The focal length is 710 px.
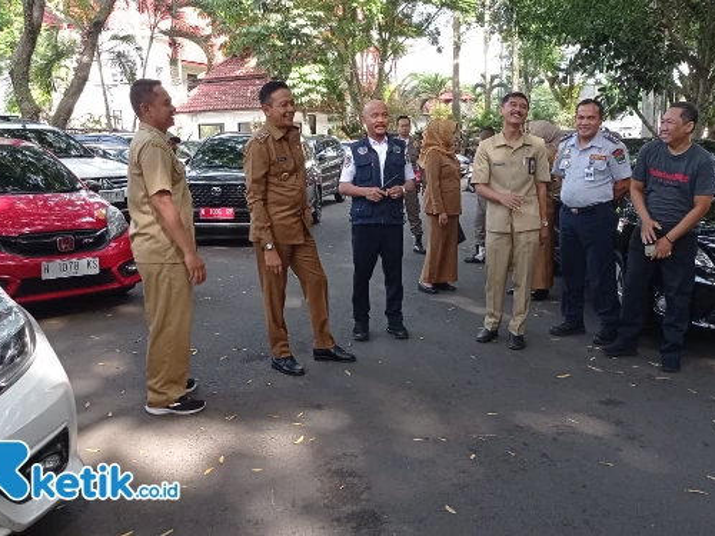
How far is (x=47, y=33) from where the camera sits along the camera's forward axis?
98.0ft

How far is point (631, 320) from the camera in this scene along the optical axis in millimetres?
5098

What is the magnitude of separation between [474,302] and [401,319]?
144cm

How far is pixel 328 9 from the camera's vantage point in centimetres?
2333

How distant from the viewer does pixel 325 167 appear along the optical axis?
15.8 metres

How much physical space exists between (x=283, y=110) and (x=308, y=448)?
2.08 metres

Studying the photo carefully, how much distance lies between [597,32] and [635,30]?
59 centimetres

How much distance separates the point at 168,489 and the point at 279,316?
169cm

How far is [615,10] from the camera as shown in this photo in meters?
10.1

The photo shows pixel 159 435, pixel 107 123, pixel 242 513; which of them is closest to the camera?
pixel 242 513

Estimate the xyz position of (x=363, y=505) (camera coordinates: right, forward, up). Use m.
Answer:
(0.03, 3.14, -1.04)

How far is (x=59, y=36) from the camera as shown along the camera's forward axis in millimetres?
30499

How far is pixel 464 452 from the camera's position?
3.65m

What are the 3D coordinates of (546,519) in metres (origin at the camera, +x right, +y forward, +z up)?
(0.80, 3.01, -1.06)

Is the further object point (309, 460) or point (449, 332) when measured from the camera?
point (449, 332)

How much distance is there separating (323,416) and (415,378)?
875 mm

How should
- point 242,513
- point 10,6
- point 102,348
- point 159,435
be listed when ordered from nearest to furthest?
point 242,513
point 159,435
point 102,348
point 10,6

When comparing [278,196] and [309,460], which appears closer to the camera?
[309,460]

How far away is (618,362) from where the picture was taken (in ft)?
16.6

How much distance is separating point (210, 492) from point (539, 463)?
1.59m

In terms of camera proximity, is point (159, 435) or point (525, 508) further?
point (159, 435)

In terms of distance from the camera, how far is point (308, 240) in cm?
482

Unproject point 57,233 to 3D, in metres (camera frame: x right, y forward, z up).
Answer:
(-2.47, 5.91, 0.28)
